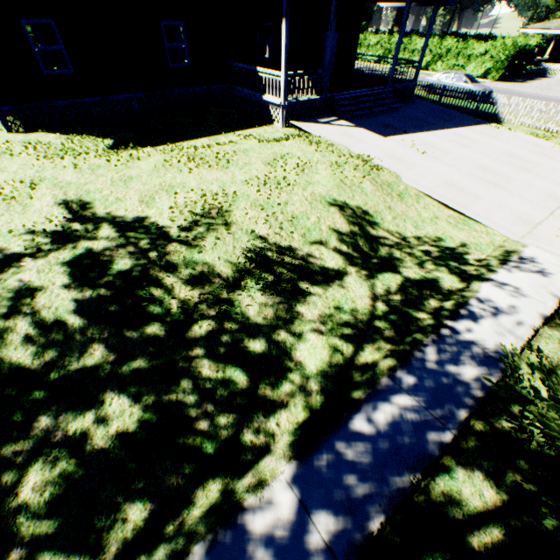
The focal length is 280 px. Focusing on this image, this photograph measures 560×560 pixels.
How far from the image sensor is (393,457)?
3.75 metres

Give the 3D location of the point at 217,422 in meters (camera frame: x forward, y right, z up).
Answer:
(4.12, -0.92, -2.09)

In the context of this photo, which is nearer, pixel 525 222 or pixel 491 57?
pixel 525 222

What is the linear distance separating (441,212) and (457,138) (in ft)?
22.3

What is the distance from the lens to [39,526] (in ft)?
10.6

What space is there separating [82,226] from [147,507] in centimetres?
597

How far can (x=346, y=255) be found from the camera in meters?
6.88

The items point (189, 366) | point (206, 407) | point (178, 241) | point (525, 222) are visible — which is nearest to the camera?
point (206, 407)

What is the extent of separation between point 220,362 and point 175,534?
218 centimetres

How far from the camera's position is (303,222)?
23.7 ft

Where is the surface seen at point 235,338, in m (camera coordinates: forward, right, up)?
(5.12, -0.81, -1.06)

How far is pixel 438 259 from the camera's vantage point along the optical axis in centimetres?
705

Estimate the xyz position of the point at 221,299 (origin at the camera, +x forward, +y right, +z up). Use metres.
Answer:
(5.68, -1.18, -0.40)

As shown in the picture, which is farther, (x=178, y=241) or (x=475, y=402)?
(x=178, y=241)

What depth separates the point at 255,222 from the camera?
6949 millimetres

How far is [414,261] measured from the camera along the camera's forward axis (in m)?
6.98

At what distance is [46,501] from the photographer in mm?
3391

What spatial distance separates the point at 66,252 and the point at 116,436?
4.11m

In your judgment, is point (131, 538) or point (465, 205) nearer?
point (131, 538)

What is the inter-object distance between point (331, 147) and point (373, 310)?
24.9ft

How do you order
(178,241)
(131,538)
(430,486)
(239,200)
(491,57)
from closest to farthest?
(131,538), (430,486), (178,241), (239,200), (491,57)

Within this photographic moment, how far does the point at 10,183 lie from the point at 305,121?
11.2 meters

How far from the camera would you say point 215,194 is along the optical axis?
25.1ft
